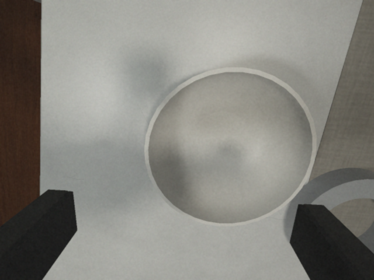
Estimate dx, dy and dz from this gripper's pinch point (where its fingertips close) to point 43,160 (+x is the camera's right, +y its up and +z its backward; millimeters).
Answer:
(-148, 14, -133)

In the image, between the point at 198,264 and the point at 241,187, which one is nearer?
the point at 241,187

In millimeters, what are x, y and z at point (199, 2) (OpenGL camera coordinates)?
(10, 113, -186)

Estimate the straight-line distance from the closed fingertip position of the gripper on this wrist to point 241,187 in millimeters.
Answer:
129

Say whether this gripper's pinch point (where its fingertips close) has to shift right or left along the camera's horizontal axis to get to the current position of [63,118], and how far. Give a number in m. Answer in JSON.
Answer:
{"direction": "left", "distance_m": 0.118}

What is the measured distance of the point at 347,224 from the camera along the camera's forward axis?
0.824 ft

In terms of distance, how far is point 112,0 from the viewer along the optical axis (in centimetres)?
18.7

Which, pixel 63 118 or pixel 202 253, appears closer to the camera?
pixel 63 118

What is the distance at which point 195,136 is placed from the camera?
0.219 meters

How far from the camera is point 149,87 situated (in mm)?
209

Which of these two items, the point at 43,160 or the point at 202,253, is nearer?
the point at 43,160

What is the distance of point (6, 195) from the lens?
1088 millimetres

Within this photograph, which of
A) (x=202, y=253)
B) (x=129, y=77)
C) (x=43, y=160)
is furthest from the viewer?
(x=202, y=253)

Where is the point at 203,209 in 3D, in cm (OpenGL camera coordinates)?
(1.5, -6.3, -20.6)

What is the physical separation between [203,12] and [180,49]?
0.034 metres

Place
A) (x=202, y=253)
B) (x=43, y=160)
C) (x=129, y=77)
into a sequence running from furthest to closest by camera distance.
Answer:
(x=202, y=253), (x=43, y=160), (x=129, y=77)

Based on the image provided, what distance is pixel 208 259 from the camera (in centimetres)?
27.3

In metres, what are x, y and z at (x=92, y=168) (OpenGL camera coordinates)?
(-0.099, -0.030, -0.237)

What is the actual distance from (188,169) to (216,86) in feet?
0.275

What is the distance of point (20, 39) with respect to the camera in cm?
86.3

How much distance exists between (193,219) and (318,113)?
0.151 metres

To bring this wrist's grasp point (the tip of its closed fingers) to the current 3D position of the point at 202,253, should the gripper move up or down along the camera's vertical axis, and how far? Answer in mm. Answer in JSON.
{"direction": "down", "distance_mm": 100}

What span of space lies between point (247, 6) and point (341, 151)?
0.534ft

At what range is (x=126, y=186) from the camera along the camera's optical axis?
0.243 m

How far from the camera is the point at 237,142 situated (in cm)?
22.0

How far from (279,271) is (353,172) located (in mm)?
149

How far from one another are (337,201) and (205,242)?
0.476ft
